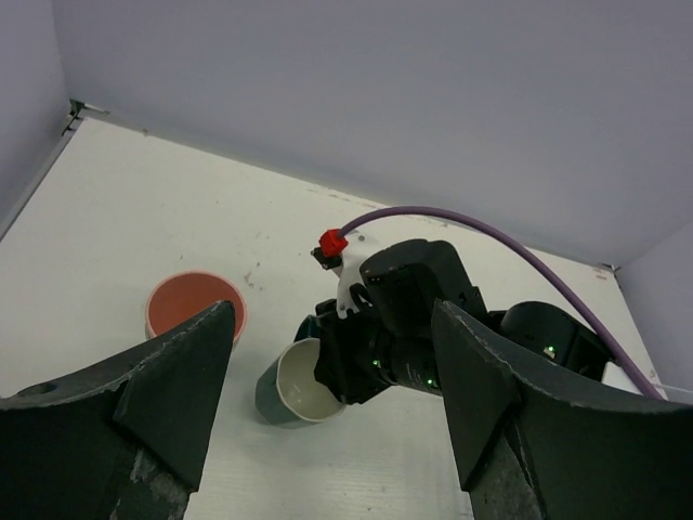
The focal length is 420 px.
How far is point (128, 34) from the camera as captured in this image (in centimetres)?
59.5

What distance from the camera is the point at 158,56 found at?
621 mm

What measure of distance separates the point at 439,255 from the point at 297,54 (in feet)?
1.533

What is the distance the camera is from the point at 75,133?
0.636m

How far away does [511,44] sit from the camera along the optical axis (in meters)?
0.595

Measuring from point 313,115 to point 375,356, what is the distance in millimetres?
476

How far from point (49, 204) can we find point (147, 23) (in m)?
0.283

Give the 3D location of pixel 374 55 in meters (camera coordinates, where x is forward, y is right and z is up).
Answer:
(0.612, 0.030, 0.302)

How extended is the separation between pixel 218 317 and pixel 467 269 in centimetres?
70.0

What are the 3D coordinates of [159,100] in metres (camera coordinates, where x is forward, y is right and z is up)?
(0.678, -0.314, 0.264)

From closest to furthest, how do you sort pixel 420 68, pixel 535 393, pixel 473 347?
pixel 535 393
pixel 473 347
pixel 420 68

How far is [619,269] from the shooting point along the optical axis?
101.4cm

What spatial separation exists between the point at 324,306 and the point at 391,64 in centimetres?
41.7

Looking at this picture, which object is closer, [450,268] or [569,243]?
[450,268]

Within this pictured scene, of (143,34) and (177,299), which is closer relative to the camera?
(177,299)

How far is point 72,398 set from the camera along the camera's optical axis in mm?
71

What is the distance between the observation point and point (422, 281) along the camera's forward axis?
0.284 metres

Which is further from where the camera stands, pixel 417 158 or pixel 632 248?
pixel 632 248

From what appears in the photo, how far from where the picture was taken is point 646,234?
0.915m

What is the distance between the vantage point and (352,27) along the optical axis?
58.2 cm

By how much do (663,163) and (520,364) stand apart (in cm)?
87.5

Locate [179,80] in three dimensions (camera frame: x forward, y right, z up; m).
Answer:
(0.650, -0.270, 0.283)

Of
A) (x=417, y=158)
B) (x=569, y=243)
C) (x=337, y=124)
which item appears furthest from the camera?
(x=569, y=243)
